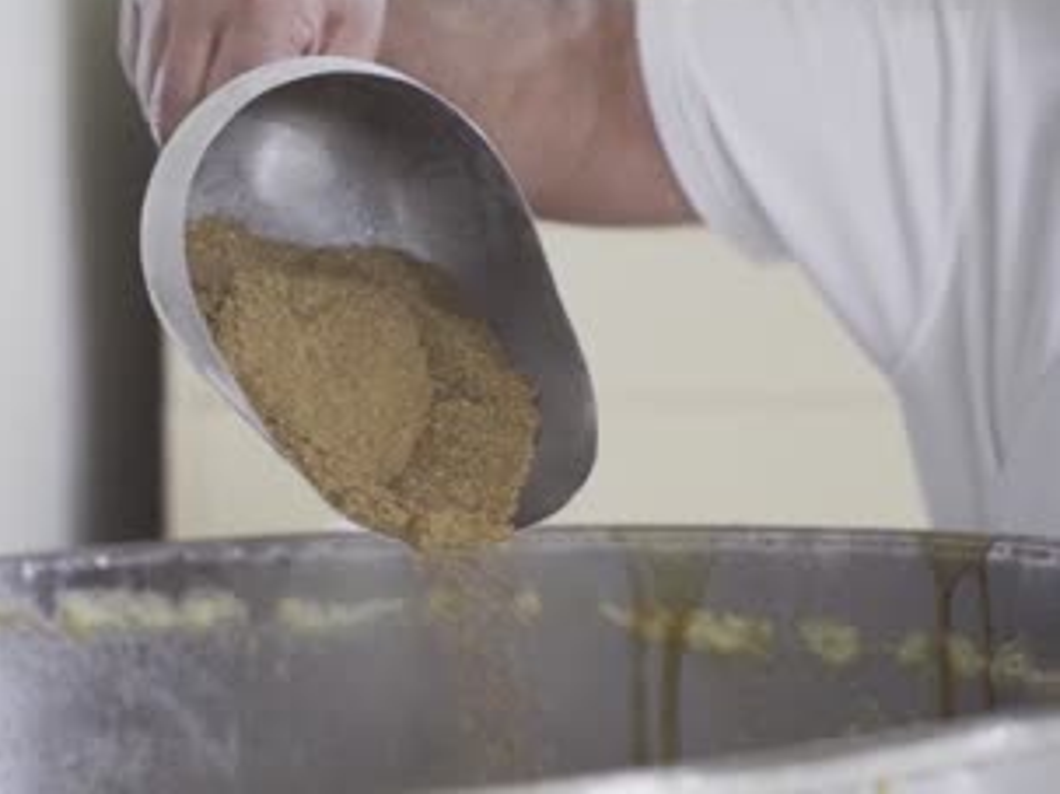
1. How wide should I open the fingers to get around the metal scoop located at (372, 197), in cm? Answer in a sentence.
Width-wise, the metal scoop located at (372, 197) comes in at 14.0 cm.
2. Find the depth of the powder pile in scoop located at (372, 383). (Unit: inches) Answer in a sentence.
The powder pile in scoop located at (372, 383) is at a depth of 45.2 in.
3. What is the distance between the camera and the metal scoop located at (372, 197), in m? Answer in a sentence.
From the viewpoint of this photo, the metal scoop located at (372, 197) is 1.177 m away.
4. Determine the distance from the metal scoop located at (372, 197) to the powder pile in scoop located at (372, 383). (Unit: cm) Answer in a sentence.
Taking depth into account, the metal scoop located at (372, 197) and the powder pile in scoop located at (372, 383) are 7.6 cm apart.
